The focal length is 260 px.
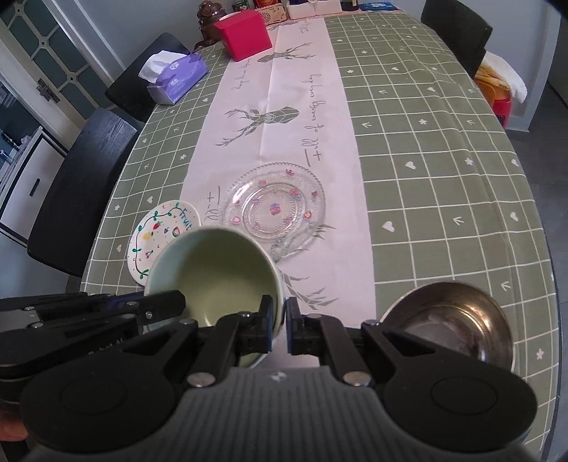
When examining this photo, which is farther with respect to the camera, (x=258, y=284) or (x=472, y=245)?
(x=472, y=245)

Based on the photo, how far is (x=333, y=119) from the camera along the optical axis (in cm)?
41.3

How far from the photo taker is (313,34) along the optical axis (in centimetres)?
60.1

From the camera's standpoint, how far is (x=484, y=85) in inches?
22.77

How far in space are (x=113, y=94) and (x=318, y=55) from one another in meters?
0.564

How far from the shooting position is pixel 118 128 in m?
0.554

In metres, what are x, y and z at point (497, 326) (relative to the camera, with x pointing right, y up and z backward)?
(0.177, -0.071, -0.154)

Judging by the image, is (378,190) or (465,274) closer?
(465,274)

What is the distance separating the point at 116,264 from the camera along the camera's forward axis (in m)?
0.409

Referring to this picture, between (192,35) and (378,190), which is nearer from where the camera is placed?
(378,190)

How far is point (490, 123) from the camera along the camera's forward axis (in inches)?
12.91

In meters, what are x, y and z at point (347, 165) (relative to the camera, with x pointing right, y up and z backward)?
(0.096, 0.107, -0.364)

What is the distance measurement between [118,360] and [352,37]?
797 millimetres

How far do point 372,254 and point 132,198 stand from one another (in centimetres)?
45.3

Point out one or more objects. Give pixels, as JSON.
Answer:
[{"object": "steel bowl", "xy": [450, 319]}]

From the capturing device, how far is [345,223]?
1.075 ft

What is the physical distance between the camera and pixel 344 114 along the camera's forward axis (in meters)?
0.413

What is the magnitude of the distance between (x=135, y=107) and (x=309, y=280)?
0.686 m
